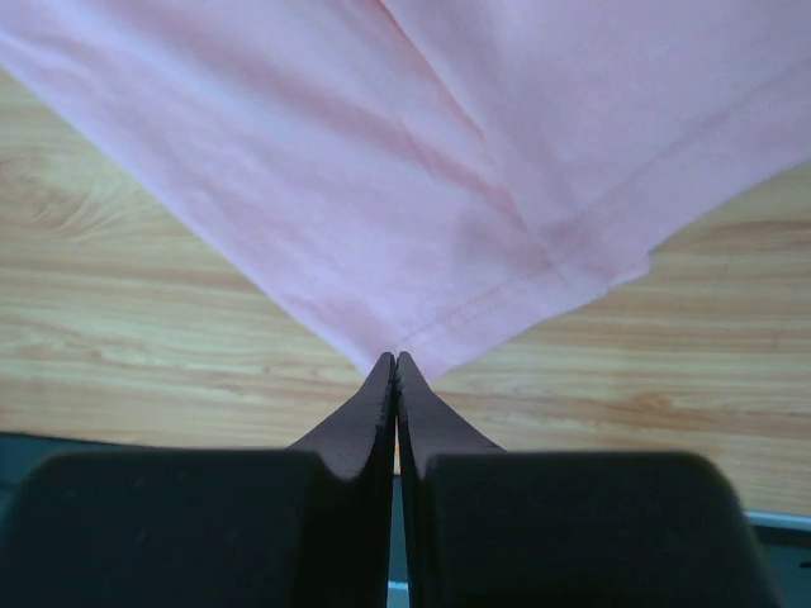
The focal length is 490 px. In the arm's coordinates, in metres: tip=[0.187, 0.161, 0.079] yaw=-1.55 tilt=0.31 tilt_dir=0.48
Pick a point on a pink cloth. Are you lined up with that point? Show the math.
Pink cloth: at (432, 174)
Spot straight below the gripper: (418, 270)
Error right in the picture ≈ 0.005 m
Error up in the picture ≈ 0.040 m
Picture right, in the arm's axes = (cos(yaw), sin(yaw)) = (cos(-1.55), sin(-1.55)) = (0.021, -1.000)
Picture up, in the arm's axes = (-sin(yaw), cos(yaw)) = (1.000, 0.021)
Move = error right × picture right + error up × picture up = 0.005 × (0.021, -1.000) + 0.040 × (1.000, 0.021) = (0.040, -0.004) m
Target = tip + move = (0.187, 0.161) + (0.040, -0.004) = (0.227, 0.157) m
Length of the move = √(0.040² + (-0.004)²) = 0.040 m
Lined up (within 0.02 m)? 0.040 ≥ 0.02, so no
